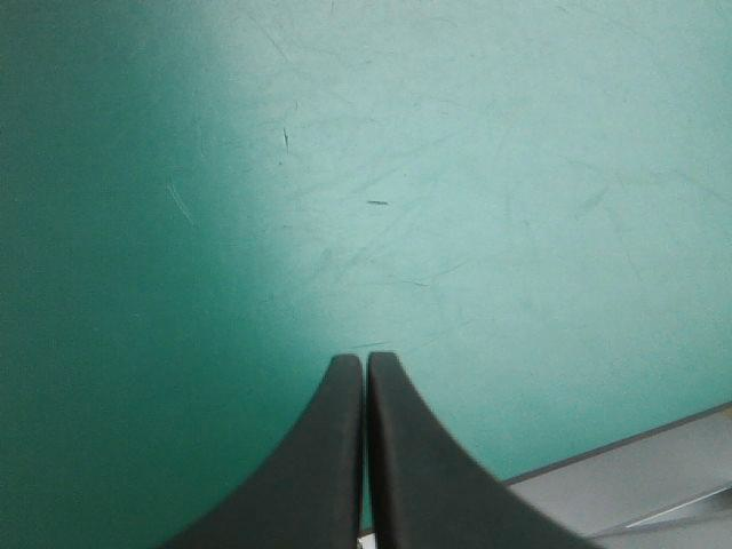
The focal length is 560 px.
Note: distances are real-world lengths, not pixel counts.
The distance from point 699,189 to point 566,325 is 89 mm.
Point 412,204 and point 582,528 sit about 147 mm from each other.
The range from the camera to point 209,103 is 231 mm.
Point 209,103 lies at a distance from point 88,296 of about 89 mm.
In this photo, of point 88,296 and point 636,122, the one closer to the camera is point 88,296.
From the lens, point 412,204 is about 237 mm away.
